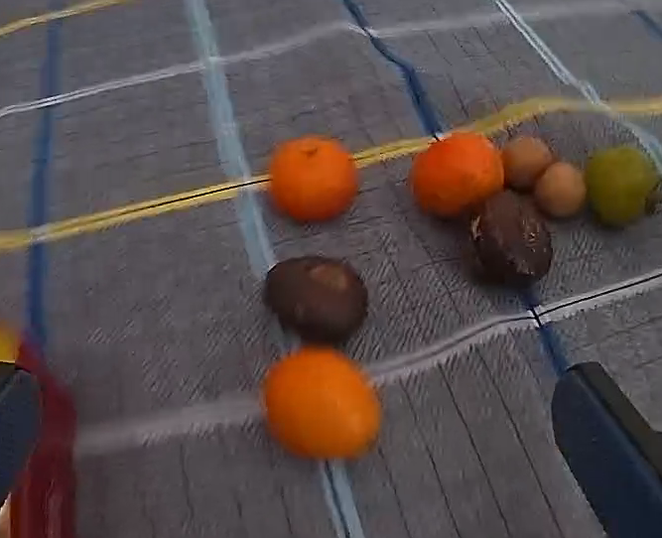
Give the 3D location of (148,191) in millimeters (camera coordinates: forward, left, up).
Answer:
(294, 91, 38)

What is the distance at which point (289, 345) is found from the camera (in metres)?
0.245

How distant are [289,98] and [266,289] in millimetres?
142

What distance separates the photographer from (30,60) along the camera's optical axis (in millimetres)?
367

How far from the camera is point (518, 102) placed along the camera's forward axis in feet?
1.037

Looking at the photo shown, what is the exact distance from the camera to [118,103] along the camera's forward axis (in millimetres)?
334

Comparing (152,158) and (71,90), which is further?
(71,90)

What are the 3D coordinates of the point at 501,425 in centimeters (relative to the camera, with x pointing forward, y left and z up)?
(22.1, -6.4, -6.0)

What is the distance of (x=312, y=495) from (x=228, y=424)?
42 mm

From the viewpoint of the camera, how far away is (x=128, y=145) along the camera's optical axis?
1.028 ft

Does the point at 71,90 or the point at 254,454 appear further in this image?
the point at 71,90

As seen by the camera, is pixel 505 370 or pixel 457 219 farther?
pixel 457 219

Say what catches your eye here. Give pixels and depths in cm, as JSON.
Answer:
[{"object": "orange", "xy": [322, 404], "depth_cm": 19.7}, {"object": "green fruit", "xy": [621, 186], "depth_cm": 25.3}]

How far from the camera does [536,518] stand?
7.82 inches

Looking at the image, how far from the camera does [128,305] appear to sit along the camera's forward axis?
0.841ft

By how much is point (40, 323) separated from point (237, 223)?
0.334 feet

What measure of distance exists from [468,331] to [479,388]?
2.5cm

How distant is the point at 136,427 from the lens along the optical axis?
0.224m
